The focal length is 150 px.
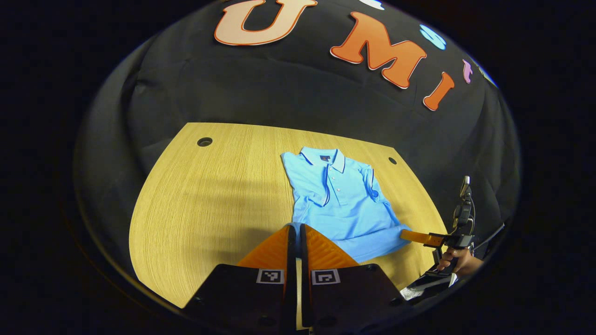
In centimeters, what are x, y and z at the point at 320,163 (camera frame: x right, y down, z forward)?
(7.5, -3.0, 49.4)

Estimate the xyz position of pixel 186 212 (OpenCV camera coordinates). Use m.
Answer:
(-0.267, 0.113, 0.270)

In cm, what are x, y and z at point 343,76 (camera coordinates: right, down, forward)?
(16.0, -37.9, 40.5)

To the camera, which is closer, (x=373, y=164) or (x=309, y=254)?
(x=309, y=254)

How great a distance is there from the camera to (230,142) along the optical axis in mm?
483

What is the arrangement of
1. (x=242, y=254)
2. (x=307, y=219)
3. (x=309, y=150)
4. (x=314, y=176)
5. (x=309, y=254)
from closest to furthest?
(x=309, y=254), (x=242, y=254), (x=307, y=219), (x=314, y=176), (x=309, y=150)

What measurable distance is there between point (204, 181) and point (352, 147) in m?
0.612

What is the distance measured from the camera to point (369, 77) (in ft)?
1.281

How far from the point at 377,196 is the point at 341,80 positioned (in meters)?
0.467

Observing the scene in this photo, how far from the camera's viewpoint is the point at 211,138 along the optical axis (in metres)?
0.474

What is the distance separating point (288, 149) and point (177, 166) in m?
0.393

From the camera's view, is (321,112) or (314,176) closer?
(314,176)

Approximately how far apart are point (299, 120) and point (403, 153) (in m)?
0.739

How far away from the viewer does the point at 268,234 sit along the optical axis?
295 mm

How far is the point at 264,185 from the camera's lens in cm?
39.0

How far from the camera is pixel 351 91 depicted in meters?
0.454

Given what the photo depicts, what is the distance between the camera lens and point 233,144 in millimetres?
480

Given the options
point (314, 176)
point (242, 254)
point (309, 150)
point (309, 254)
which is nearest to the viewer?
point (309, 254)

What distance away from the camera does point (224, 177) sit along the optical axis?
377mm

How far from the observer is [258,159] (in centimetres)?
45.7

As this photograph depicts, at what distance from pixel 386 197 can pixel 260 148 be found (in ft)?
1.610

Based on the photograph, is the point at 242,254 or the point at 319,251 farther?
the point at 242,254

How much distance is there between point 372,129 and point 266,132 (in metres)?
0.503
